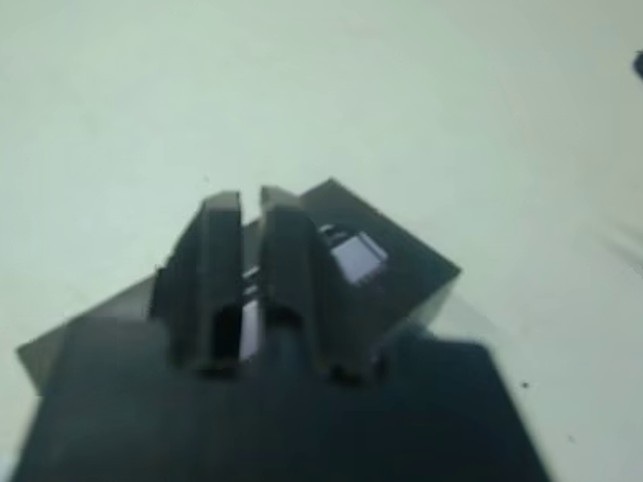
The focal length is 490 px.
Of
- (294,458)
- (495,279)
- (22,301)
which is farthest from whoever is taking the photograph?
(495,279)

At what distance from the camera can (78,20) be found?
328mm

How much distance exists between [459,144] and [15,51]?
27.7 cm

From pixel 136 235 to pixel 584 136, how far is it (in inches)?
8.89

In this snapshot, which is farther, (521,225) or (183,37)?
(183,37)

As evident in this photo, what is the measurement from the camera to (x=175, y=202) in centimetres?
20.4

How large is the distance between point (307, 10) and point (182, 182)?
8.48 inches

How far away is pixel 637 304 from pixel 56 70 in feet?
1.021

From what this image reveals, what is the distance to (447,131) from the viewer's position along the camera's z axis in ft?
0.860

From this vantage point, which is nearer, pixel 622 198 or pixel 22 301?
pixel 22 301

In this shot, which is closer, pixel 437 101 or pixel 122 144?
pixel 122 144

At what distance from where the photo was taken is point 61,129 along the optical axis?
234 mm

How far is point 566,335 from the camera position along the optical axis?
0.581 ft

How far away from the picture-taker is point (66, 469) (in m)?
0.041

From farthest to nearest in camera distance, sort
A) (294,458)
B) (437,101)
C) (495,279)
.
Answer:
(437,101) → (495,279) → (294,458)

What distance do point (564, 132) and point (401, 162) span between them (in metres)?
0.092

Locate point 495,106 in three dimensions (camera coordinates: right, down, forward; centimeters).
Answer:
(9.4, -7.4, 28.4)

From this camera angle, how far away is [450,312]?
178 millimetres

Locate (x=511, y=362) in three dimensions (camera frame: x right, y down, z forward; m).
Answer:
(0.060, 0.039, 0.167)

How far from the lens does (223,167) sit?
0.224 meters

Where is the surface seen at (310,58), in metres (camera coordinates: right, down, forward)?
(-0.007, -0.115, 0.310)

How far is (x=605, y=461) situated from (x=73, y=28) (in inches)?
14.50

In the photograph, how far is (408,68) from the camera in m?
0.309
